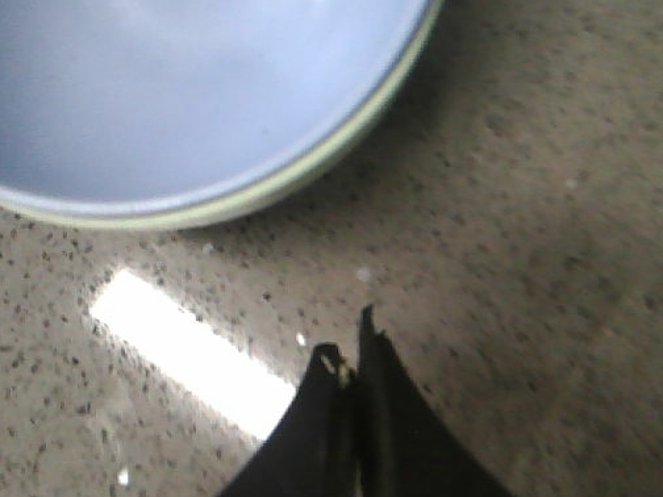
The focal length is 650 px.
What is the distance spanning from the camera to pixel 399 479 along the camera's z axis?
0.07 meters

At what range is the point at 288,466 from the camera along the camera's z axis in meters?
0.08

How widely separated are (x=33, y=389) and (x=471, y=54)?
0.522ft

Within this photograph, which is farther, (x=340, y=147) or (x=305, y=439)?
(x=340, y=147)

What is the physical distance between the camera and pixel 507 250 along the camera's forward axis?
0.583ft

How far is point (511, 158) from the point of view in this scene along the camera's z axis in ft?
0.59

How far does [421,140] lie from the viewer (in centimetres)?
18.6

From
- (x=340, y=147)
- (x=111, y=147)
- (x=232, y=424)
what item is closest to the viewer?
(x=340, y=147)

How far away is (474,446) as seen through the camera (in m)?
0.17

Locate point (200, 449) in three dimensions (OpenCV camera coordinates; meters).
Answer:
(-0.035, 0.054, 0.181)

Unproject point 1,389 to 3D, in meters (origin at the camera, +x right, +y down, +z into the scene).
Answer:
(-0.094, 0.040, 0.191)

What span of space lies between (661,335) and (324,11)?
12.5cm

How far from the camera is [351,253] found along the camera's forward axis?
18.3 centimetres

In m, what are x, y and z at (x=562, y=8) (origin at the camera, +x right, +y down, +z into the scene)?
(0.068, -0.070, 0.186)

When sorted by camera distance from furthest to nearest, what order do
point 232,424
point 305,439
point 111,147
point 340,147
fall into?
point 232,424
point 111,147
point 340,147
point 305,439

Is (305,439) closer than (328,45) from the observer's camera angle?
Yes

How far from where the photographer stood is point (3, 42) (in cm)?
16.8

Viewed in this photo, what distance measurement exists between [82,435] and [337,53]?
12.6cm

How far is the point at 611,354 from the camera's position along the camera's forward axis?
170 millimetres

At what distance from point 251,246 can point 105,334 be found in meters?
0.05

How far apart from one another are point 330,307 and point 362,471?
81 millimetres

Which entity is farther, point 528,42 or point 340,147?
point 528,42

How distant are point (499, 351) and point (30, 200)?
119 mm
